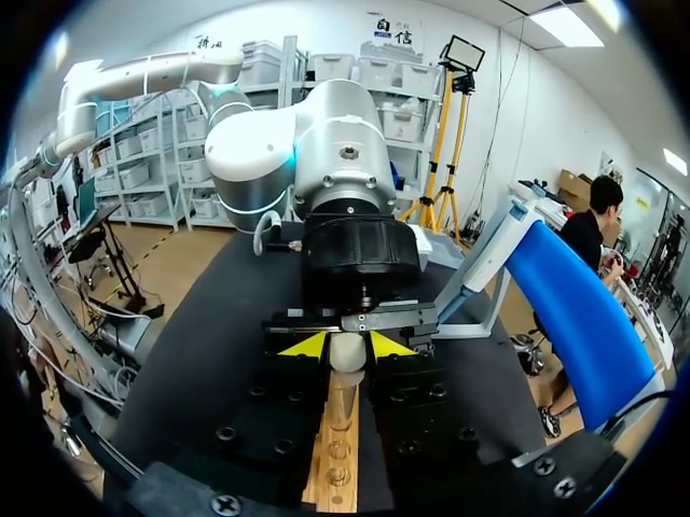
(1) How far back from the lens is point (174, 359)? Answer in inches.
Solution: 10.7
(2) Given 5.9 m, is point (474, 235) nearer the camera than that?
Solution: Yes
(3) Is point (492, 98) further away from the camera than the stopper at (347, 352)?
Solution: Yes
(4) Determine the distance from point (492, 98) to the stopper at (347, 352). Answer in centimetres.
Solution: 270.7
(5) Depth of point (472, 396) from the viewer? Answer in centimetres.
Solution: 26.7
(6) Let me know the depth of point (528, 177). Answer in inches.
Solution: 80.1
